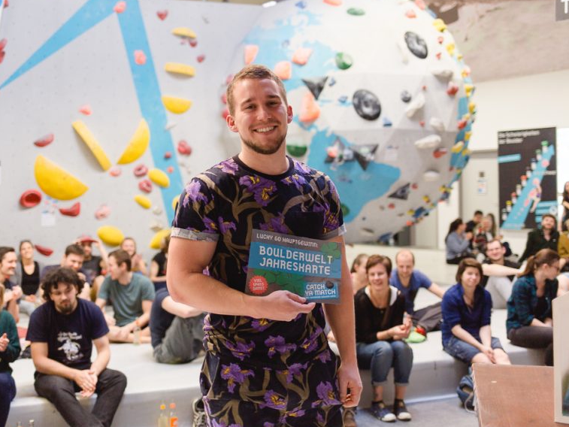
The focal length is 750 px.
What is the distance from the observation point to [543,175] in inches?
461

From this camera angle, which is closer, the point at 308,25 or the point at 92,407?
the point at 92,407

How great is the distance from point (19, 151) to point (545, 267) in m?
4.86

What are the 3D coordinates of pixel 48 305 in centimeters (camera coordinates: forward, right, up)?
(451, -142, -56)

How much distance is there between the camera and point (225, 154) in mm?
8215

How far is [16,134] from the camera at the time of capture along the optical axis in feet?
23.4

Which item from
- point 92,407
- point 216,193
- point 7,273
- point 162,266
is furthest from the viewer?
point 162,266

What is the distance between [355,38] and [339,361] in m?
5.63

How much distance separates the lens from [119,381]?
4.65 m

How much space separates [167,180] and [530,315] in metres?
3.83

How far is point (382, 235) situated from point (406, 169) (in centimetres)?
97

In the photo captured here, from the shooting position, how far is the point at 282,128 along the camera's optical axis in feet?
6.20

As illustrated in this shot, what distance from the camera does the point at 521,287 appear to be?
6080mm

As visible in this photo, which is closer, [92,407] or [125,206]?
[92,407]

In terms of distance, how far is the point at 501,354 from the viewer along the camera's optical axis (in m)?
5.58

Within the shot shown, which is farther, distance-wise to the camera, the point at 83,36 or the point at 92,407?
the point at 83,36

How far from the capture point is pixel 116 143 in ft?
24.9

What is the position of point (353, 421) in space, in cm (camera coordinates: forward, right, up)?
(503, 46, -138)

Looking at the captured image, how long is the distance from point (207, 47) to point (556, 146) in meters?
6.04

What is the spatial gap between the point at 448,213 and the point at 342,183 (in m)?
6.96

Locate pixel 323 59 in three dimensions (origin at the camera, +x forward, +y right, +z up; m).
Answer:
(7.13, 0.37, 1.46)

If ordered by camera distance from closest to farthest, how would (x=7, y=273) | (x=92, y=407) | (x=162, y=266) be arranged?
(x=92, y=407)
(x=7, y=273)
(x=162, y=266)

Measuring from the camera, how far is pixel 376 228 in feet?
25.8
